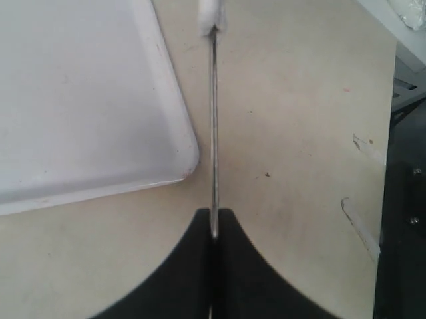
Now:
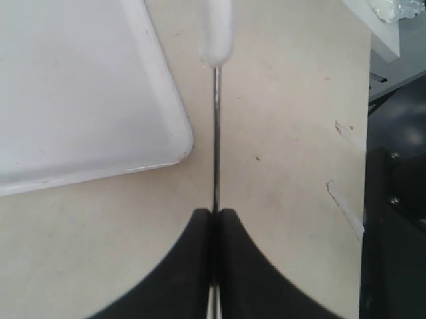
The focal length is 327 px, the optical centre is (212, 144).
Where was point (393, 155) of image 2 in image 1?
[415, 172]
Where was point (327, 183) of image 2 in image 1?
[342, 201]
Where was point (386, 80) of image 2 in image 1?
[415, 87]
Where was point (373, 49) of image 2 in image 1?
[398, 57]
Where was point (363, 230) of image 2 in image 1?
[379, 252]
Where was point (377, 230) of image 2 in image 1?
[394, 252]
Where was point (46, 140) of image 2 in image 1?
[50, 158]
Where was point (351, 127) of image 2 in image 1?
[371, 141]
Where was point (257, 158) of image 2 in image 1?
[267, 174]
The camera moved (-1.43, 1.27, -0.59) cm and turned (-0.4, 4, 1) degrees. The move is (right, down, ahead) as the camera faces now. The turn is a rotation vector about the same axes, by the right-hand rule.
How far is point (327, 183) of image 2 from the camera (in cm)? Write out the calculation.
Match in image 1: (342, 201)
Lens distortion: small
Without the rotation = (342, 201) rotated by (0.4, -4, -1) degrees = (317, 195)
Parallax in y = 195 - 183 = 12 px
Pixels from centre = 195 - 144 = 51 px
Depth = (focal length * move down - pixels from centre * move ahead) / parallax = (327 * 1.27 - 51 * (-0.59)) / 12 = (415.29 - (-30.09)) / 12 = 445.38 / 12 = 37.1 cm
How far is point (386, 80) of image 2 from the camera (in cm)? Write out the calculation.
Match in image 1: (415, 87)
Lens distortion: small
Without the rotation = (415, 87) rotated by (0.4, -4, -1) degrees = (384, 84)
Parallax in y = 84 - 80 = 4 px, too small to triangulate
Depth by eye ~ 144.3 cm
